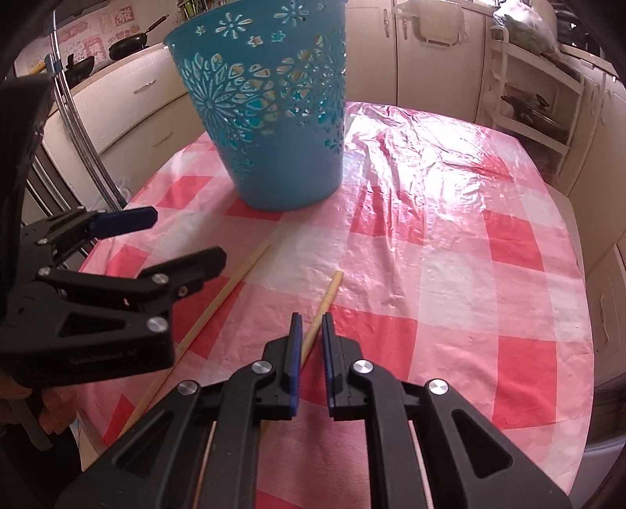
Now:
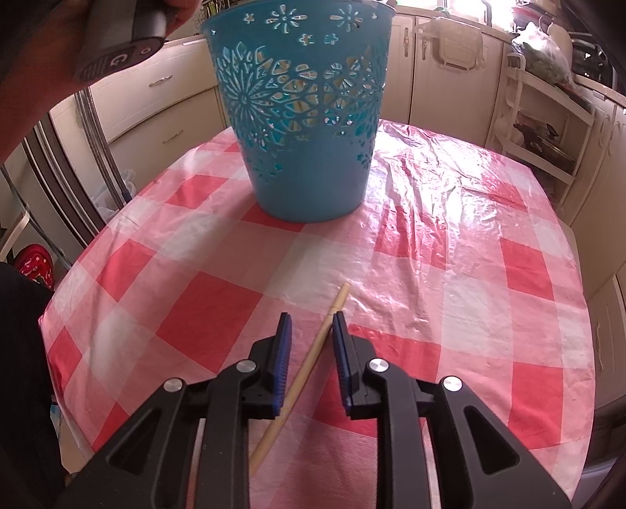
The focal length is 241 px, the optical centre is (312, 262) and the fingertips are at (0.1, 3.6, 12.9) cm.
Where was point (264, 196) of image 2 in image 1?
[243, 190]
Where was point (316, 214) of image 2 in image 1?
[294, 202]
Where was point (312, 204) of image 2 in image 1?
[288, 193]
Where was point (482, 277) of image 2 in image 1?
[463, 251]
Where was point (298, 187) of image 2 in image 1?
[272, 179]
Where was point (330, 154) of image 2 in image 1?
[296, 143]
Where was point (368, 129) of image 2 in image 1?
[332, 115]
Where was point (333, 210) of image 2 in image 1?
[309, 197]
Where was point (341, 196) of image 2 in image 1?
[315, 182]
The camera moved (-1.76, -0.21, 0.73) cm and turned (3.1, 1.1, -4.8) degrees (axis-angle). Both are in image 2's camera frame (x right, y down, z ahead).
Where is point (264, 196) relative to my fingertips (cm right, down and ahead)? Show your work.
Same point in image 1: (243, 190)
Lens distortion: too large to triangulate
Depth by eye ~ 17.8 cm
Right of the camera ~ -3.7 cm
Down from the camera ~ -5.0 cm
Offset = (right, down, depth) - fingertips = (-3.7, -5.0, 17.8) - (0.1, 3.6, 12.9) = (-3.8, -8.6, 4.9) cm
If I closed now, would that point be between the fingertips? no
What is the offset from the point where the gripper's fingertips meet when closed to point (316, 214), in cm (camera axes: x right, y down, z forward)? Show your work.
Same point in image 1: (294, 202)
Lens distortion: small
Without the rotation = (294, 202) rotated by (-3.1, -1.1, 4.8) degrees = (294, 214)
Shift in x = 294 - 316 = -22 px
Pixels from centre = 294 - 312 = -18 px
Depth = (focal length * move right - pixels from centre * move ahead) / shift = (241 * (-1.76) - (-18) * 0.73) / (-22) = (-424.16 - (-13.14)) / (-22) = -411.02 / (-22) = 18.7 cm
Right of the camera = (x - centre x) * depth / focal length = (316 - 312) * 18.7 / 241 = 0.3 cm
Down from the camera = (y - centre y) * depth / focal length = (214 - 262) * 18.7 / 241 = -3.7 cm
Offset = (right, down, depth) - fingertips = (0.3, -3.7, 18.7) - (0.1, 3.6, 12.9) = (0.2, -7.3, 5.8) cm
If I closed now, would that point be between the fingertips? no
